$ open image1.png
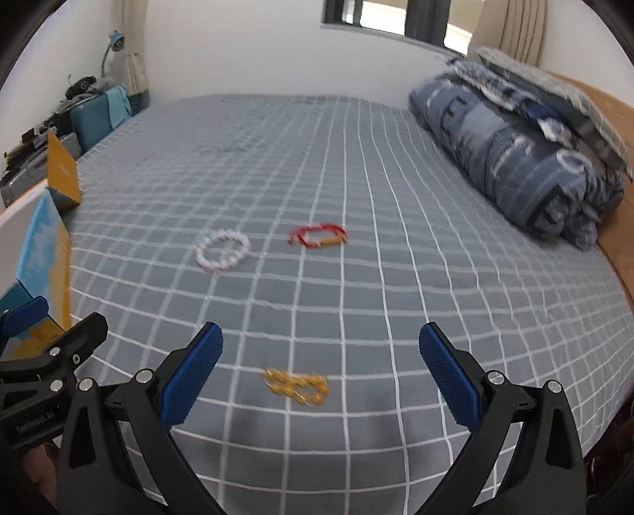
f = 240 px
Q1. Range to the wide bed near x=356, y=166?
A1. 22.2 in

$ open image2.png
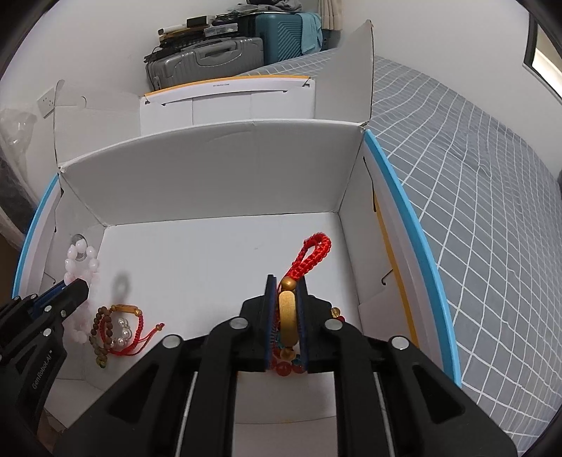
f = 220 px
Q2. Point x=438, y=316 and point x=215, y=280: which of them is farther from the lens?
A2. Point x=215, y=280

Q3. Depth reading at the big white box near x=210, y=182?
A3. 7.8 in

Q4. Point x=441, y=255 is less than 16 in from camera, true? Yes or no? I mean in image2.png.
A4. Yes

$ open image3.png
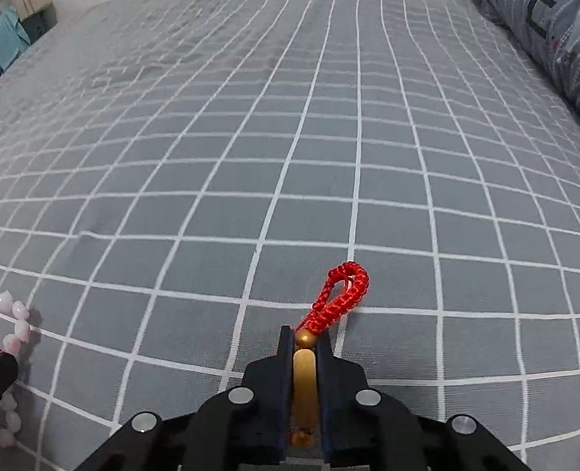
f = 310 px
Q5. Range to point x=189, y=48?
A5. 15.9 in

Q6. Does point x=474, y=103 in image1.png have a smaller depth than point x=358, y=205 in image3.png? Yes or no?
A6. No

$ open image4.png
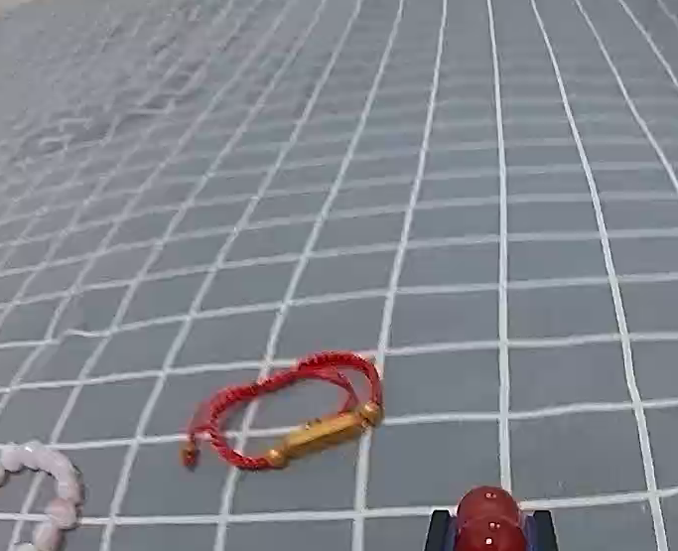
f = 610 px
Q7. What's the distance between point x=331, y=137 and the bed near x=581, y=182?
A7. 7.1 in

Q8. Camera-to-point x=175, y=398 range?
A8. 10.0 in

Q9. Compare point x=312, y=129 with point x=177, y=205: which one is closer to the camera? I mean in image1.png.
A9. Point x=177, y=205

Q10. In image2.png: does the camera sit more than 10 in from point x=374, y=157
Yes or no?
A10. No

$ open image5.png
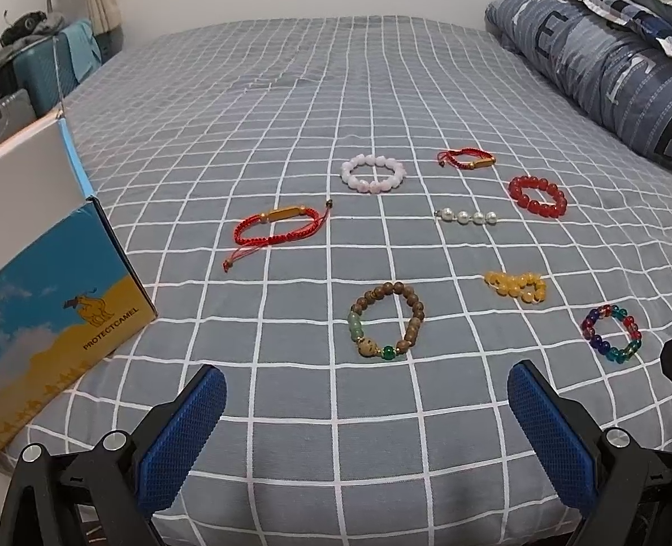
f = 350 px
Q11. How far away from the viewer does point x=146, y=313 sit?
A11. 9.3 in

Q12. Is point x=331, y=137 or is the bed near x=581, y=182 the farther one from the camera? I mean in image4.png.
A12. Point x=331, y=137

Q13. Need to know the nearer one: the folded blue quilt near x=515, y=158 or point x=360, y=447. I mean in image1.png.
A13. Point x=360, y=447

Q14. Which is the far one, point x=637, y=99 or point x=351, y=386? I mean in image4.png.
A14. Point x=637, y=99

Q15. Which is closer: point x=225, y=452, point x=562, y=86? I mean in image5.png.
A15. Point x=225, y=452

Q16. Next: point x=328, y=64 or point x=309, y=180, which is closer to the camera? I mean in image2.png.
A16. Point x=309, y=180

